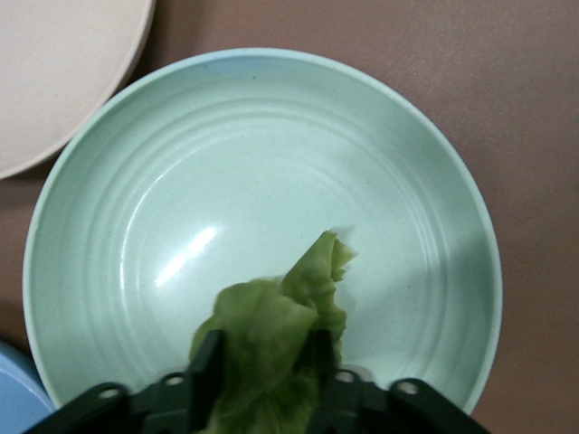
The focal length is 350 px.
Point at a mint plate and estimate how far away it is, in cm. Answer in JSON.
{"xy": [181, 181], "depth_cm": 16.5}
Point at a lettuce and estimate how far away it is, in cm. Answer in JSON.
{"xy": [272, 330], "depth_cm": 13.8}
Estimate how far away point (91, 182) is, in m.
0.149
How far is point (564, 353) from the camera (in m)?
0.155
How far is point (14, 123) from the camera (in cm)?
16.7
